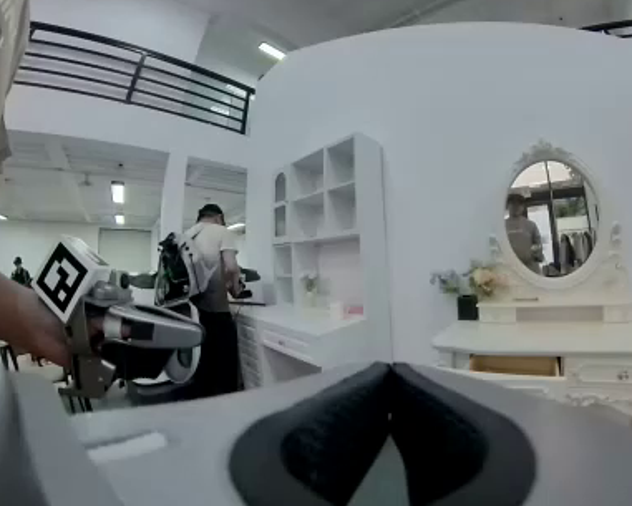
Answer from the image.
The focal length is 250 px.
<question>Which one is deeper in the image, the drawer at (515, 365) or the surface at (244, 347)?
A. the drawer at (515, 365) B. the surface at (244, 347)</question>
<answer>B</answer>
